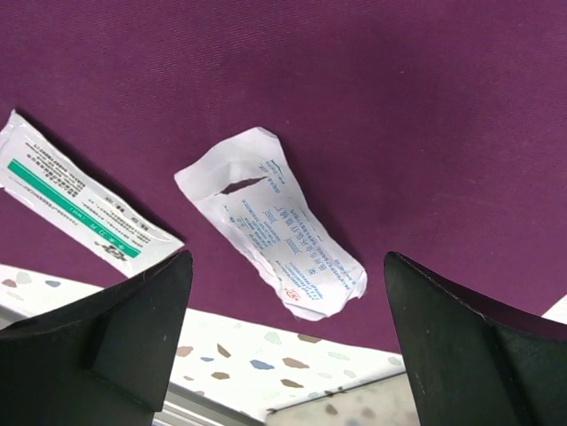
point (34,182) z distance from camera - 0.166m.
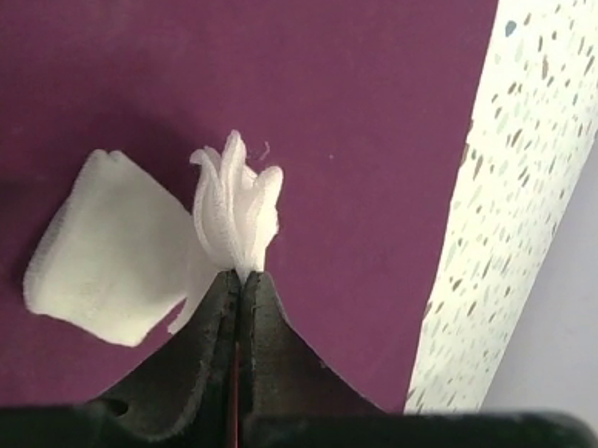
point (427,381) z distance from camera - 0.572m.
